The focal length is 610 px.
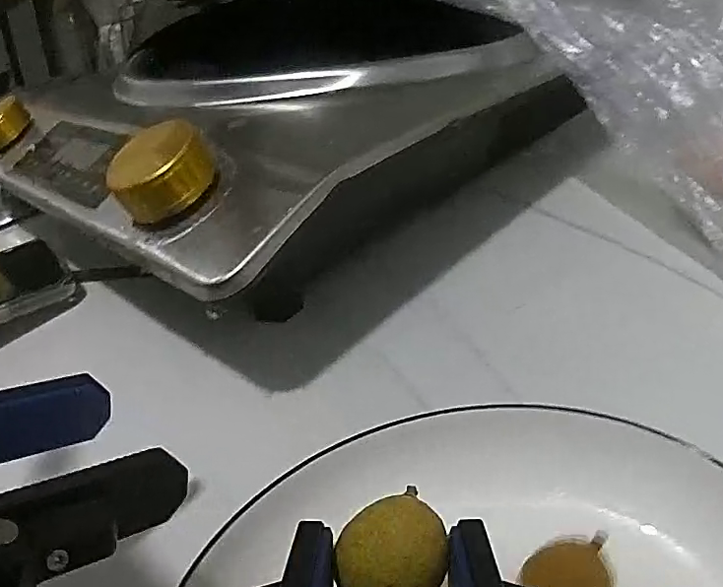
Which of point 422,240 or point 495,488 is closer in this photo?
point 495,488

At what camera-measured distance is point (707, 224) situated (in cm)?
27.1

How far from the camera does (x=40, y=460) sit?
0.701 ft

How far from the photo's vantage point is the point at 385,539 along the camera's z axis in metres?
0.108

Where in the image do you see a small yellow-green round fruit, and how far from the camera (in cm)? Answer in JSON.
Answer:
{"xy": [393, 557], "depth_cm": 10.6}

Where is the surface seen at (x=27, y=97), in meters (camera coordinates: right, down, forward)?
(-0.255, -0.159, 0.400)

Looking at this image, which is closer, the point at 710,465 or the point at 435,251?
the point at 710,465

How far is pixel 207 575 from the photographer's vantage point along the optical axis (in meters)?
0.138

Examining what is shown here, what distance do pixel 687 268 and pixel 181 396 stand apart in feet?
0.818

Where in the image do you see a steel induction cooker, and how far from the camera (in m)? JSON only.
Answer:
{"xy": [240, 208], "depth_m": 0.206}

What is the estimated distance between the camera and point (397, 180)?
0.868 ft

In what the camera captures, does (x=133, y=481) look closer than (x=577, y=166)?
Yes

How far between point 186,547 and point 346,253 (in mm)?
158

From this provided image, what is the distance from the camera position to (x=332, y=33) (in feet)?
1.054

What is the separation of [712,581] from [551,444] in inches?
2.49

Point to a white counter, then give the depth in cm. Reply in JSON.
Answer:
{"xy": [496, 326], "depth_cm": 25.6}

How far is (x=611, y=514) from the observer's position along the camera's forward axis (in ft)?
0.513

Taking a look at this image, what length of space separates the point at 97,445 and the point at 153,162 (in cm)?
11.2

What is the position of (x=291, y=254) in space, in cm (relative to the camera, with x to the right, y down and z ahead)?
(-2.8, -1.6, 23.8)

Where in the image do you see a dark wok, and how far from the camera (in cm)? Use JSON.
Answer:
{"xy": [319, 1], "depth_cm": 35.3}

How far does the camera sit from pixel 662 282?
27.2cm
